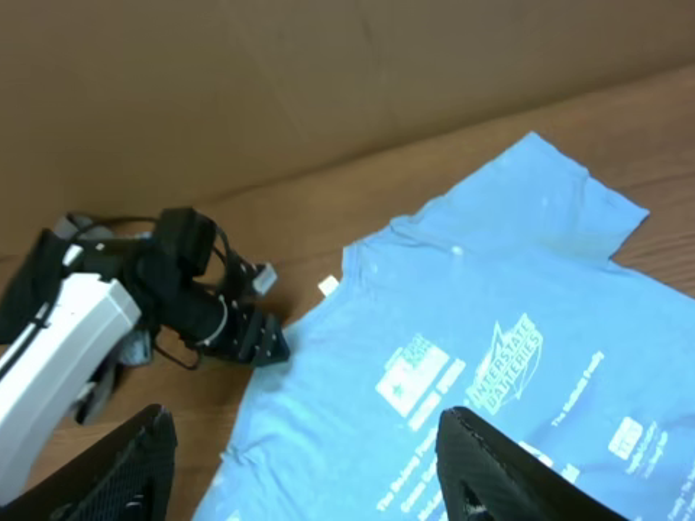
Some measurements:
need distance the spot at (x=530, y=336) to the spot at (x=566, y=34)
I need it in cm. About 38.8 cm.
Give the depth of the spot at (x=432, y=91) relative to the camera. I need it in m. I'd estimate 0.685 m.
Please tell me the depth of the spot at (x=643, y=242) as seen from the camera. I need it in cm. 58.3 cm from the camera.
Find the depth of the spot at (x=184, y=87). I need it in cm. About 61.0 cm from the camera.
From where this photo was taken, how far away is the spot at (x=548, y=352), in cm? Looks like 55.6 cm.
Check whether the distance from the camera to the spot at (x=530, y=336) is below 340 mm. No.
